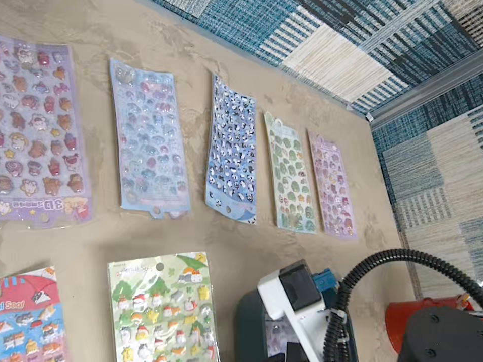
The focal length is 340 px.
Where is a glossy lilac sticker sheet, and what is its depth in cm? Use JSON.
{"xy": [155, 193], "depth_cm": 41.2}
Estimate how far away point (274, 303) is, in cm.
26.1
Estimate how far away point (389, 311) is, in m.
0.62
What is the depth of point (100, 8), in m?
0.46
